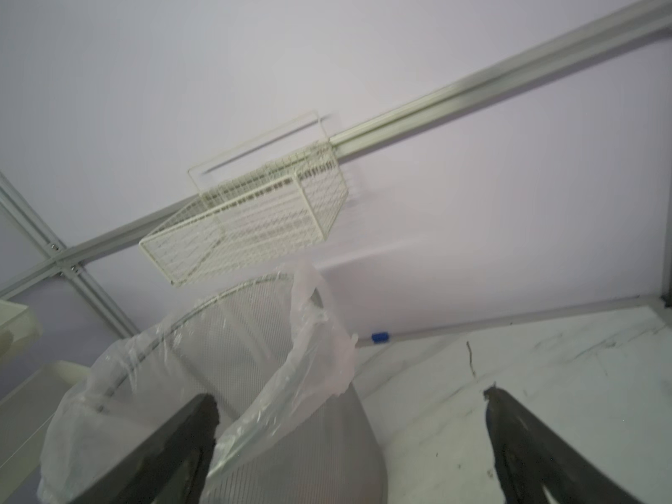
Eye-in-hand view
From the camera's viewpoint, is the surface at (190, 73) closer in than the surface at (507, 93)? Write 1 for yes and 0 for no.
0
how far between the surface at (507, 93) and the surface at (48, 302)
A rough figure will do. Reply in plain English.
About 40 inches.
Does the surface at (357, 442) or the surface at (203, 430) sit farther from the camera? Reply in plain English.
Farther: the surface at (357, 442)
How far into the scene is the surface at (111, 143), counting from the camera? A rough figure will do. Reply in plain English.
I'd say 21 inches.
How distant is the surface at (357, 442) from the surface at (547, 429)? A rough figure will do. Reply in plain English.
My estimate is 12 inches.
